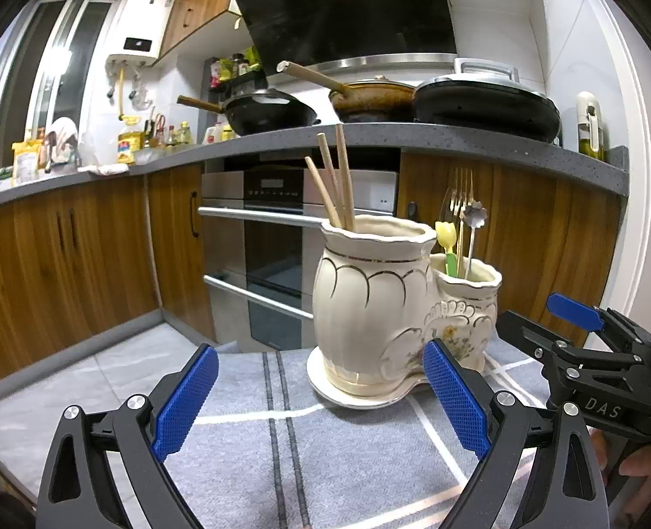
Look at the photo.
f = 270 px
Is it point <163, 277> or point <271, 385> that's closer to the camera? Point <271, 385>
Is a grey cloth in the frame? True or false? True
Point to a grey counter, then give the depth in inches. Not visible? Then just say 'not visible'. <408, 135>, 15.1 inches
